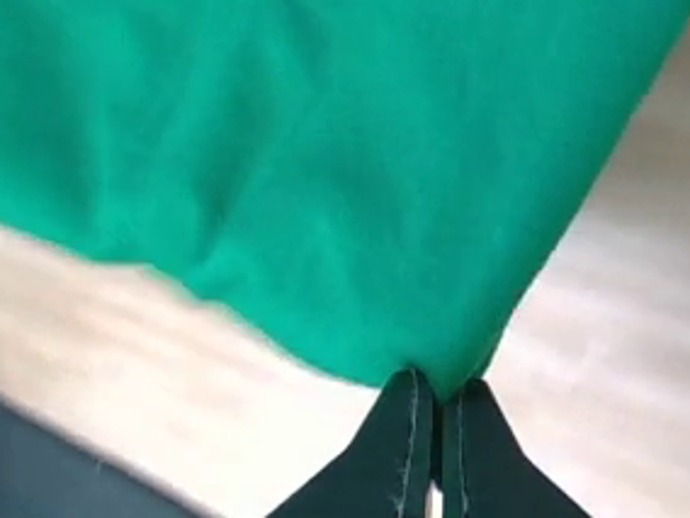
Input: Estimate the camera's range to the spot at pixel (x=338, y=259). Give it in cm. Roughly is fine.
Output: 19 centimetres
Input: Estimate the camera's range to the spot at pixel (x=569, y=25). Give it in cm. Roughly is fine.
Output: 17 centimetres
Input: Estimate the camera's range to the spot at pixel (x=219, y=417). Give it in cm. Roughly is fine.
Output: 30 centimetres
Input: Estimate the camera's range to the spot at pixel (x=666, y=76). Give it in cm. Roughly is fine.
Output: 18 centimetres
